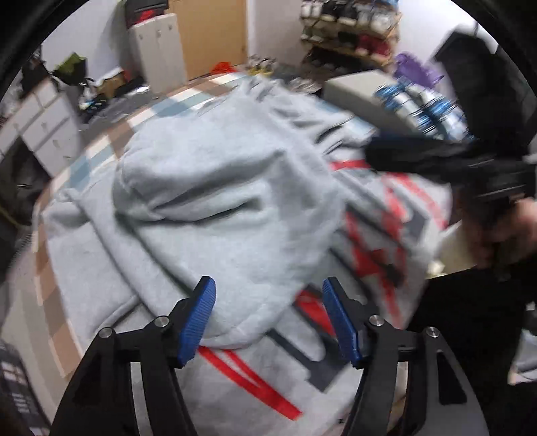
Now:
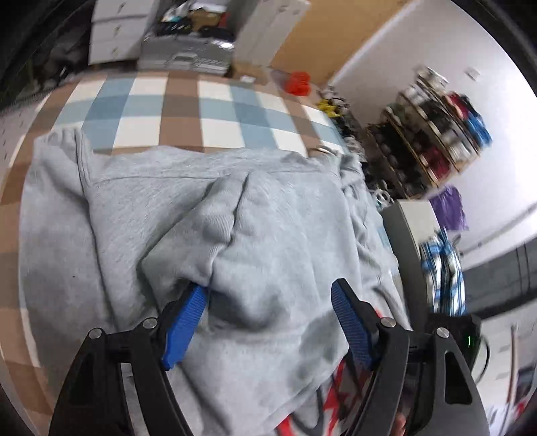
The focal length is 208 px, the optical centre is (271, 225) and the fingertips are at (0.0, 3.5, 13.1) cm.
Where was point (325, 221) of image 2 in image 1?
[245, 121]
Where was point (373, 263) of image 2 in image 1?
[315, 123]
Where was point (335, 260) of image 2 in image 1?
[266, 136]
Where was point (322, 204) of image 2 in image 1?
[236, 114]
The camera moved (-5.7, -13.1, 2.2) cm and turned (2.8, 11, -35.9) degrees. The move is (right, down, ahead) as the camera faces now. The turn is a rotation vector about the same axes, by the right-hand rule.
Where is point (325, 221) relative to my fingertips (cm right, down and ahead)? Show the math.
In image 1: (245, 121)
Lens distortion: too large to triangulate
Depth ≈ 21.8 cm
Right of the camera ≈ 5.9 cm
Down from the camera ≈ -0.4 cm
From the fingertips = (right, down, depth) - fingertips = (5.9, -0.4, 21.8) - (0.0, 3.5, 13.1) = (5.9, -3.9, 8.7) cm
Is that point where the fingertips would close? no
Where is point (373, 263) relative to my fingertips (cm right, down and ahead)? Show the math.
In image 1: (315, 123)
Lens distortion: too large to triangulate
Depth ≈ 25.6 cm
Right of the camera ≈ 14.1 cm
Down from the camera ≈ 5.2 cm
From the fingertips = (right, down, depth) - fingertips = (14.1, 5.2, 25.6) - (0.0, 3.5, 13.1) = (14.1, 1.7, 12.5) cm
Is that point where the fingertips would close? no
